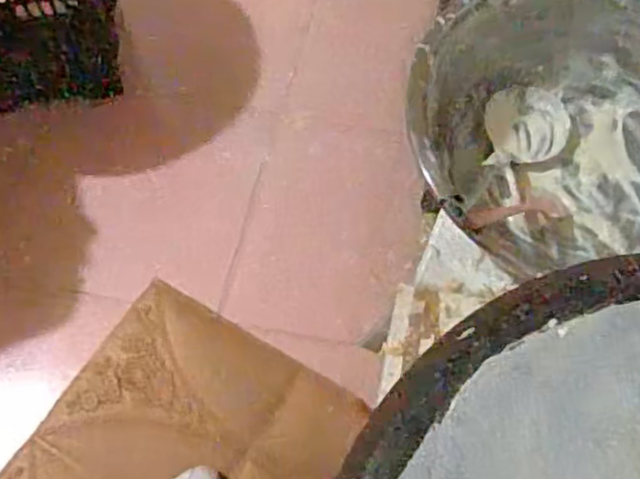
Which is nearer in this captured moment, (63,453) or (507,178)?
(507,178)

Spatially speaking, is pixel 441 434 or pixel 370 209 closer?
pixel 441 434

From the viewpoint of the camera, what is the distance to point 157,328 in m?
1.422

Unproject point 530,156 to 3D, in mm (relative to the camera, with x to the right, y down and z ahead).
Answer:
(260, -103, 851)

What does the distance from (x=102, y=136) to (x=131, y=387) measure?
649mm

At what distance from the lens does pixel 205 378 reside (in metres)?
1.367

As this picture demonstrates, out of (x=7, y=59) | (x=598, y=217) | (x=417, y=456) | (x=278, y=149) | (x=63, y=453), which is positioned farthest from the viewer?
(x=278, y=149)

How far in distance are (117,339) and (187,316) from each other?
137mm

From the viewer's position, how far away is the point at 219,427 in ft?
4.351

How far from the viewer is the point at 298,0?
2.131 m

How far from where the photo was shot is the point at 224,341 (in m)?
1.407

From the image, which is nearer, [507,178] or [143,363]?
[507,178]

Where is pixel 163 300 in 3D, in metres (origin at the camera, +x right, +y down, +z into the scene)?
(-0.312, 0.123, 1.445)

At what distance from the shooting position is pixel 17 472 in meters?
1.264

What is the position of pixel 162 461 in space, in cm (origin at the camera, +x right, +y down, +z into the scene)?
(-28.2, 40.0, 130.2)

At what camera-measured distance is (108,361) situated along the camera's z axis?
138.2cm

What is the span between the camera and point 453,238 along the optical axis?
80.7 centimetres

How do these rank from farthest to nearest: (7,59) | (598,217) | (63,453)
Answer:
(7,59) > (63,453) > (598,217)

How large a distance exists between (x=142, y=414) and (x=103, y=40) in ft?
2.558

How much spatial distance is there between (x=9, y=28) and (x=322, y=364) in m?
0.933

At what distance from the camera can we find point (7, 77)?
1.587m

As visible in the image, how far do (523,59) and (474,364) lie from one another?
581 mm

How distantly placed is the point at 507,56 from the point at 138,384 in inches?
35.26
